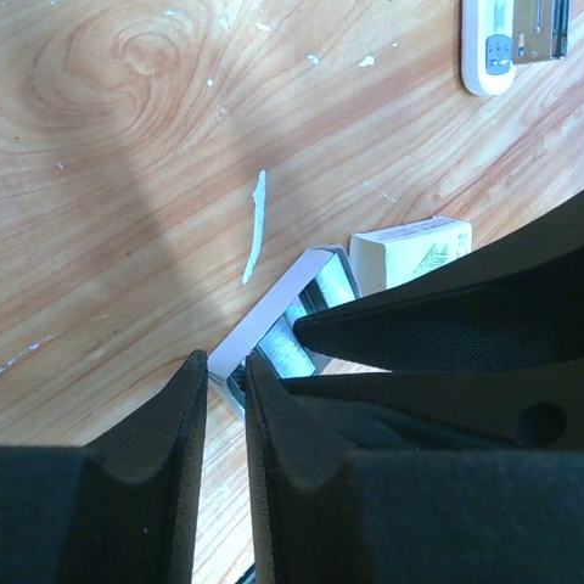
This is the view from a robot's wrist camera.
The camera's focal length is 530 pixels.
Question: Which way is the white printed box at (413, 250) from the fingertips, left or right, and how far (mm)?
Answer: The lateral shift required before the jaws line up with the white printed box at (413, 250) is 65 mm to the right.

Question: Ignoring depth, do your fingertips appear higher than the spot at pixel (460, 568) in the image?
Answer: Yes.

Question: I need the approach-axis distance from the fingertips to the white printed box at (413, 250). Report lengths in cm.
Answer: Looking down the gripper's axis, the fingertips are behind the white printed box at (413, 250) by 5.0 cm.

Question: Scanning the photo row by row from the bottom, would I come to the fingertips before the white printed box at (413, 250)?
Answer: Yes.

